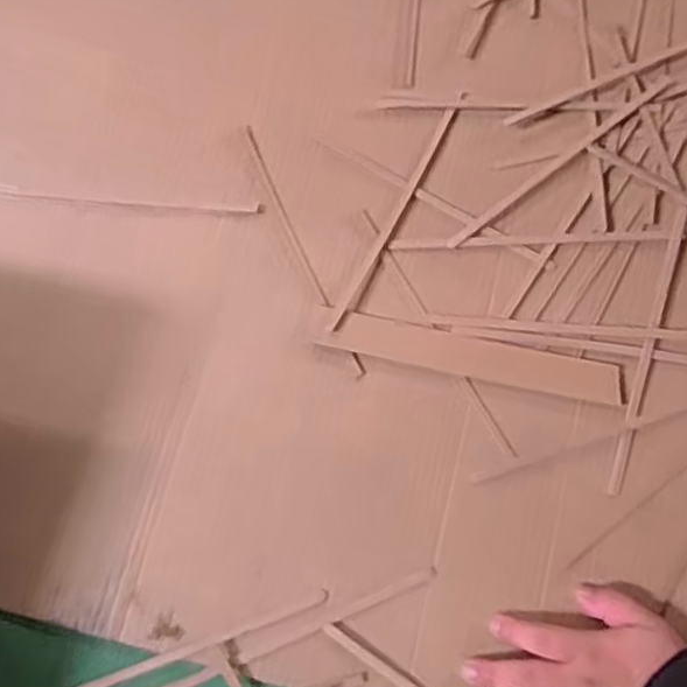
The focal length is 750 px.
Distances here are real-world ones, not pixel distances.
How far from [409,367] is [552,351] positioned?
0.112 meters

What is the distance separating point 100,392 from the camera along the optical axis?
23.41 inches

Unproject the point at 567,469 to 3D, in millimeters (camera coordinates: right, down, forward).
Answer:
(168, 95, 557)

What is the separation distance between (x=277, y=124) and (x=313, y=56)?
0.241 ft

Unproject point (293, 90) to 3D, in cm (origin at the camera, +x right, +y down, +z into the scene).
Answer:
(-4.3, -21.8, 64.1)

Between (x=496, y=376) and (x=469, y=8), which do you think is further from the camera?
(x=469, y=8)

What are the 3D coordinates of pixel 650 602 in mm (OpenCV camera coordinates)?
(220, 186, 532)

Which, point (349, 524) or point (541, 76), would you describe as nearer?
point (349, 524)

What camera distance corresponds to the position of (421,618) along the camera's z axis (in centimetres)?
53.6

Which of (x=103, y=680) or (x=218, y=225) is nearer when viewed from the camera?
(x=103, y=680)

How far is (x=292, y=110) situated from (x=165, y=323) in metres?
0.212

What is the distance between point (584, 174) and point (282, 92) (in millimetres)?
264

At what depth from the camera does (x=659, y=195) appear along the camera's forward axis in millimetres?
599

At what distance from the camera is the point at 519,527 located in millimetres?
551

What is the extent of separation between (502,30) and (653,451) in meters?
0.379

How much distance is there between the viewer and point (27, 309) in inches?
23.63

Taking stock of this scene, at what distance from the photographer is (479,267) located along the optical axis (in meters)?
0.595

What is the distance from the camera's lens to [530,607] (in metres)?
0.535

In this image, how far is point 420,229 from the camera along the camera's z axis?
0.608 metres

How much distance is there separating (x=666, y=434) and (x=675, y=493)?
0.044 metres

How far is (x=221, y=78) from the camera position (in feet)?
2.128
